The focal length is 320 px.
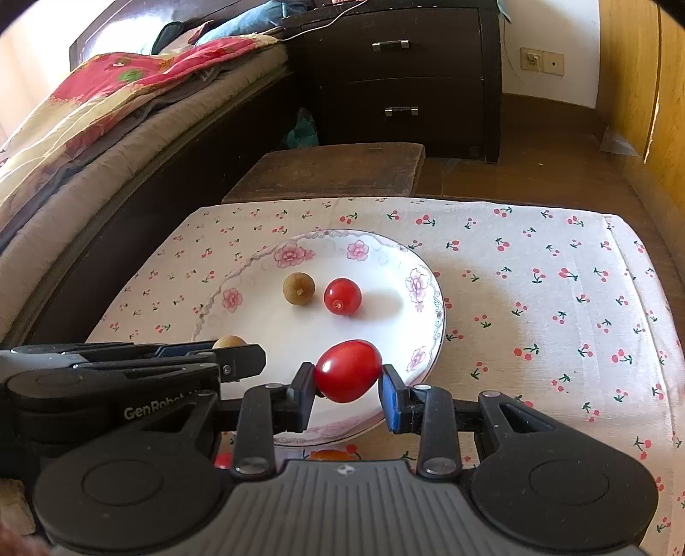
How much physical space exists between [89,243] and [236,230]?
0.226 m

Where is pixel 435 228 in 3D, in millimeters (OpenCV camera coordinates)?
(89, -68, 301)

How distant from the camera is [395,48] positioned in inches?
24.46

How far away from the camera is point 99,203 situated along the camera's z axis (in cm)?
33.6

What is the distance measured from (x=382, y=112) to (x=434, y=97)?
15.7cm

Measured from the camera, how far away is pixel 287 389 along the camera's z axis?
10.8 cm

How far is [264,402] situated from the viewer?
0.086 metres

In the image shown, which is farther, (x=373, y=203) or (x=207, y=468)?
(x=373, y=203)

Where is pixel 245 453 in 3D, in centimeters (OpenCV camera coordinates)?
(-2.1, 3.4, 6.1)

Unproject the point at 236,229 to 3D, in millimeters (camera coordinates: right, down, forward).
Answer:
(-135, -86, 379)

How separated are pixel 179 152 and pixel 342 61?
52.4 centimetres

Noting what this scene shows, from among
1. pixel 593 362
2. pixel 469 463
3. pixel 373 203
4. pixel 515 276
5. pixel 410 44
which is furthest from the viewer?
pixel 410 44

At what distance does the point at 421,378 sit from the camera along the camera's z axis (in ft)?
0.557

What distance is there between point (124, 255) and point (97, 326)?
0.407 ft

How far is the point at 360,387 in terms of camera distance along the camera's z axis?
0.133 metres

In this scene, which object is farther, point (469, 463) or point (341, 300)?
point (341, 300)

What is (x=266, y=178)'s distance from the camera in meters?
0.453

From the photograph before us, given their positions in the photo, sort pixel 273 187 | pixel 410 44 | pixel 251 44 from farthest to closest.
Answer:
1. pixel 410 44
2. pixel 251 44
3. pixel 273 187

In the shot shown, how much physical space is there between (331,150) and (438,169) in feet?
1.573

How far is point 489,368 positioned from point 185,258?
35.2 cm

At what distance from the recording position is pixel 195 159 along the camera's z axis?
490mm

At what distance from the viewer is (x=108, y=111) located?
32.2 cm

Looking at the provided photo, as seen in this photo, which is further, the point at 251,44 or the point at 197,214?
the point at 251,44
